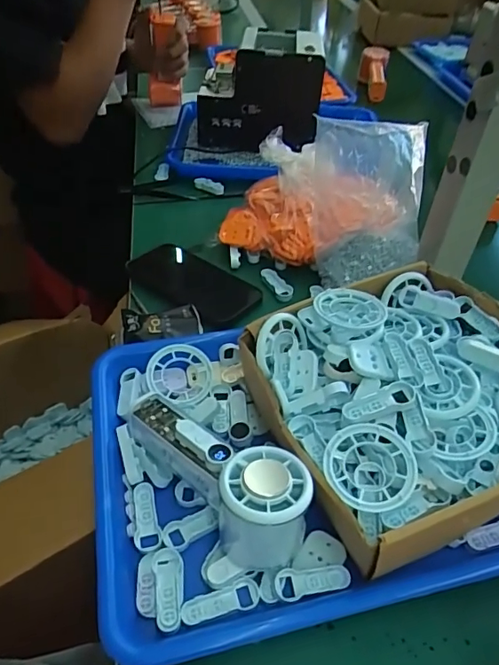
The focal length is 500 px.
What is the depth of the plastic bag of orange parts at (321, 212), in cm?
53.1
